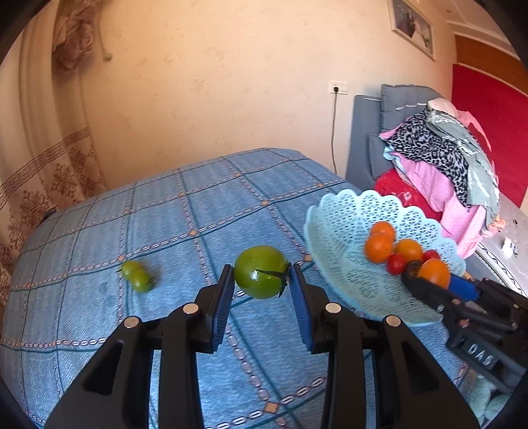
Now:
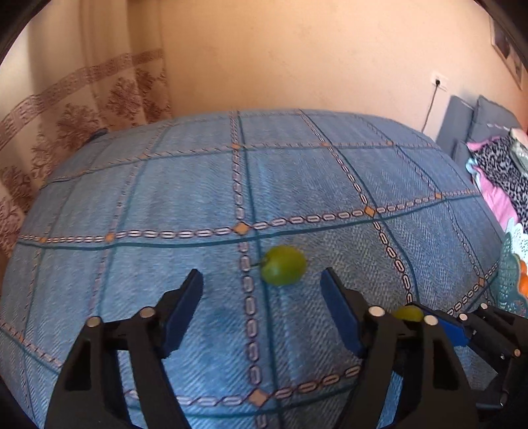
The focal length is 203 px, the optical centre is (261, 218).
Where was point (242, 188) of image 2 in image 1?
[123, 237]
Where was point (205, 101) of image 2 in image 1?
[129, 168]
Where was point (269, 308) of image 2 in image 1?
[127, 292]
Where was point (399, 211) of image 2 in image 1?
[218, 226]
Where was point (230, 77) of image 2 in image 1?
[145, 142]
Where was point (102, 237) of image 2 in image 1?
[61, 276]
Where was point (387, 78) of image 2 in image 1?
[283, 103]
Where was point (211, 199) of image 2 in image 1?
[109, 246]
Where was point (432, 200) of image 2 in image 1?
[255, 208]
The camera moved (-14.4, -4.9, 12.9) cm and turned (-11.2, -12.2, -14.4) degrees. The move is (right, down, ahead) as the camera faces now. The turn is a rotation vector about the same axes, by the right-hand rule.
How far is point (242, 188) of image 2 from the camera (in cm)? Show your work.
Match in image 1: (123, 237)
Lens distortion: too large to triangulate
Depth by eye ≈ 19.8 cm
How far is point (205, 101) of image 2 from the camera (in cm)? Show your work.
Match in image 1: (129, 168)
Lens distortion: too large to triangulate
Depth by eye ≈ 82.6 cm
